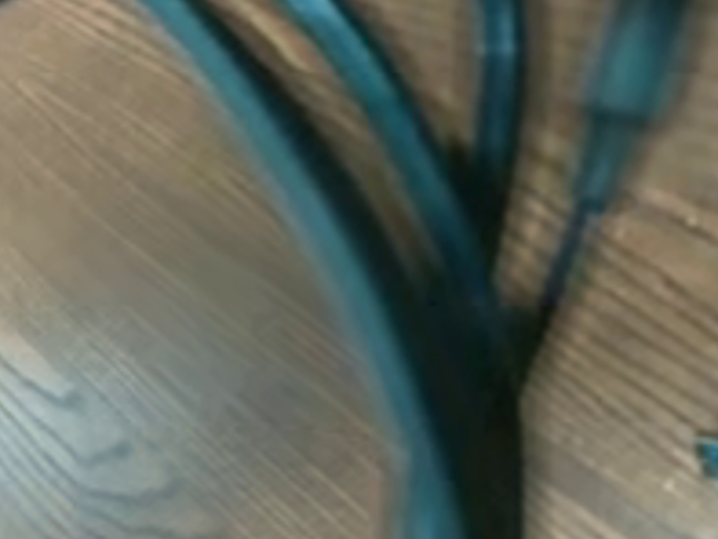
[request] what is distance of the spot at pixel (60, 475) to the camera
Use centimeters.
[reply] 46.7
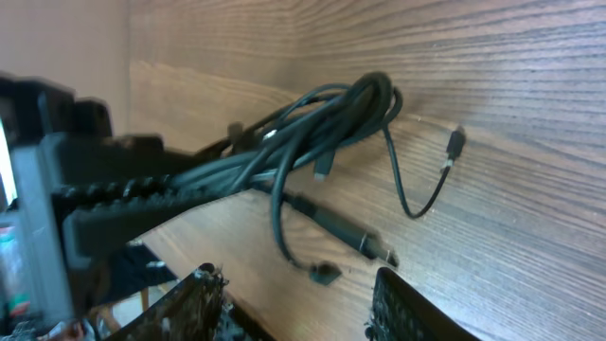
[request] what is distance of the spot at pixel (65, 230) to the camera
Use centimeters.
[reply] 11.3
